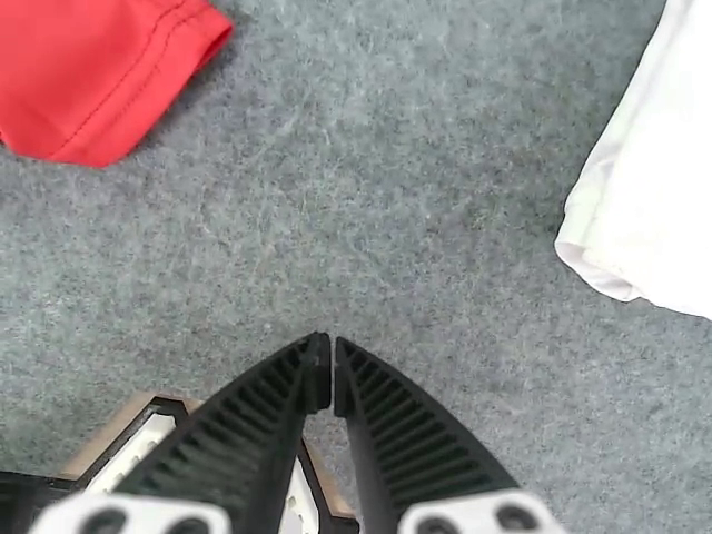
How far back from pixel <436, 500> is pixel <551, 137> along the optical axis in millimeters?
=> 147
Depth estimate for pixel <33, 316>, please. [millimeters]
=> 222
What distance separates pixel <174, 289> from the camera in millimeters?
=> 225
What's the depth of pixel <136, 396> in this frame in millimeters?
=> 235
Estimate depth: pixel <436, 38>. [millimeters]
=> 212
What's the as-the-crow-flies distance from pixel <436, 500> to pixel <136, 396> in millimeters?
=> 196
